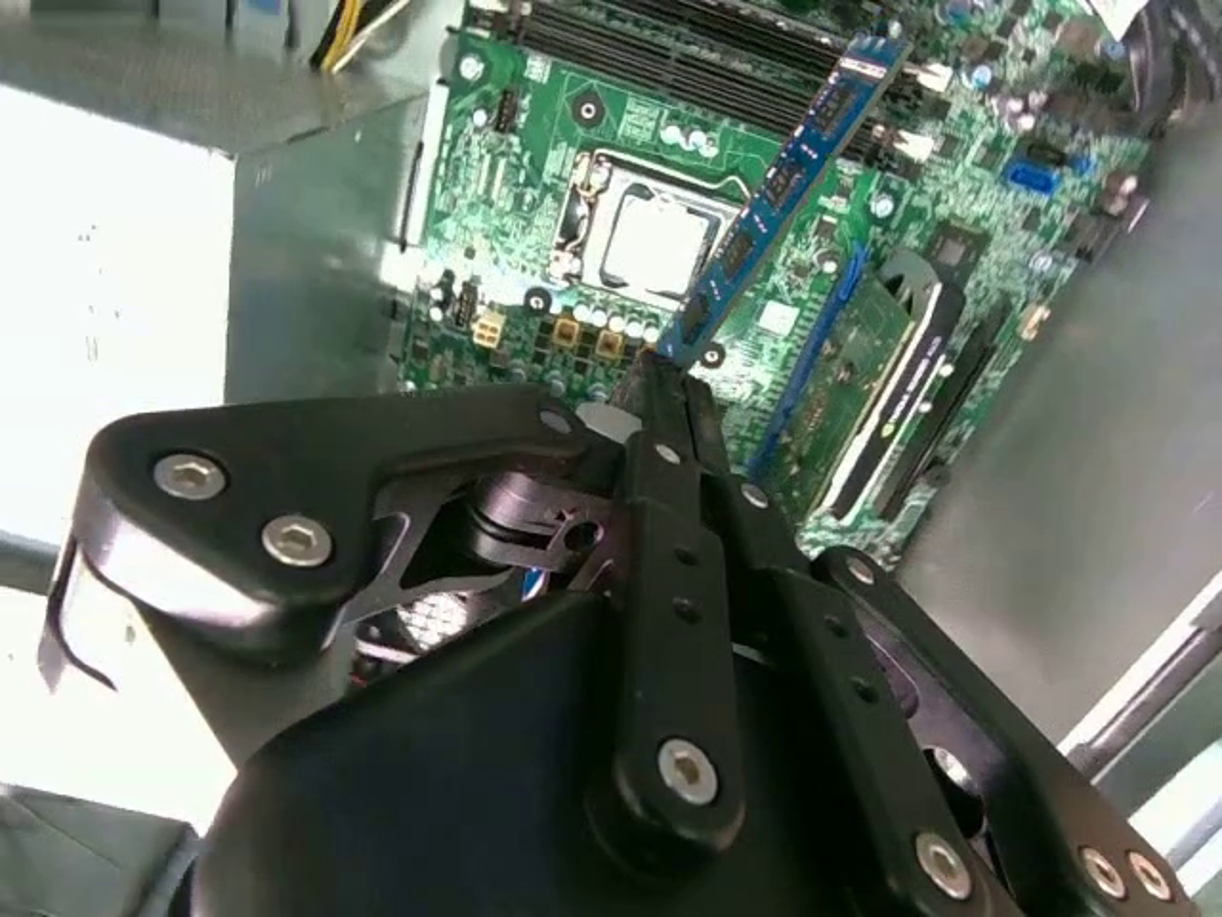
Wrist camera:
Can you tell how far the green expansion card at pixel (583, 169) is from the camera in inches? 11 inches
